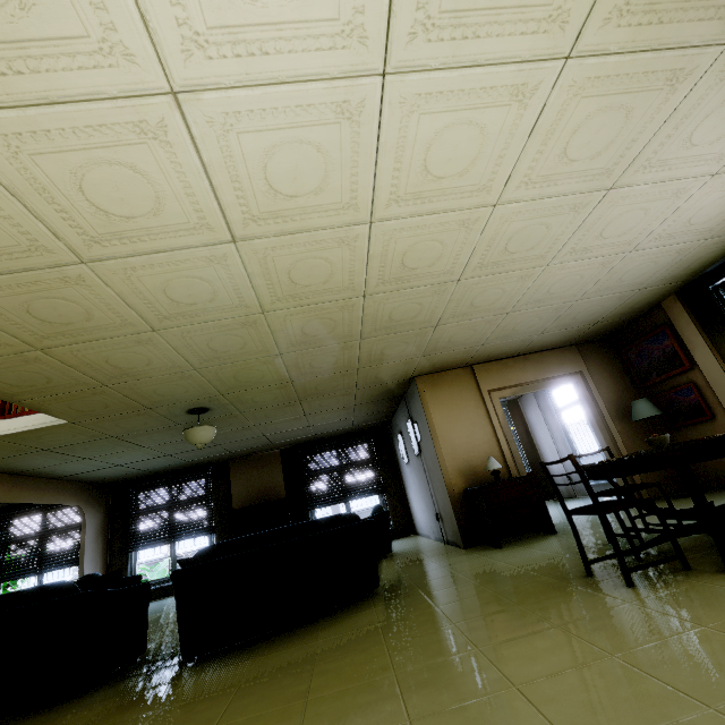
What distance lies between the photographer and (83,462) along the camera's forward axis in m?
6.83

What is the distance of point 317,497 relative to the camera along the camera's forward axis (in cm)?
927

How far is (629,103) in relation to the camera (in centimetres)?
225

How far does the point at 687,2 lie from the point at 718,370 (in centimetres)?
507

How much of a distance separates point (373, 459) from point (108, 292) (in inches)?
313

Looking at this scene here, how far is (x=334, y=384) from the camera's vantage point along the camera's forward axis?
232 inches

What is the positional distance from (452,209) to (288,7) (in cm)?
165

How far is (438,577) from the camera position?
4070mm

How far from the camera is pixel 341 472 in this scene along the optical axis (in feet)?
31.2

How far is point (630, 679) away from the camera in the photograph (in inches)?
59.5

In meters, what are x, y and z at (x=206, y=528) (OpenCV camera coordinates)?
(-3.80, 4.05, 8.85)

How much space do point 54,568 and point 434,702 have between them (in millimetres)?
10612

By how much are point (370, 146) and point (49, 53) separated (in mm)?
1472

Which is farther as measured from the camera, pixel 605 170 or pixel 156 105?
pixel 605 170

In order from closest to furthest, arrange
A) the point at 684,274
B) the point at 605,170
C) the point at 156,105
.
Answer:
the point at 156,105
the point at 605,170
the point at 684,274

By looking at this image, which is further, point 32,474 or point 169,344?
point 32,474

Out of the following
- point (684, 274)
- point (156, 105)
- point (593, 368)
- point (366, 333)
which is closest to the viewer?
point (156, 105)

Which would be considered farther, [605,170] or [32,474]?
[32,474]

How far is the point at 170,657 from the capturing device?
11.3 ft

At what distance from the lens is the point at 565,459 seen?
286cm

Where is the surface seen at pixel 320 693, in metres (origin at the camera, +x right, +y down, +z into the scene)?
(-0.24, 1.85, 2.03)

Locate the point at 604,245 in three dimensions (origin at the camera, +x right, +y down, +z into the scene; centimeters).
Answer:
(250, -121, 374)

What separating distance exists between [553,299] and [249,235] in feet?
12.9
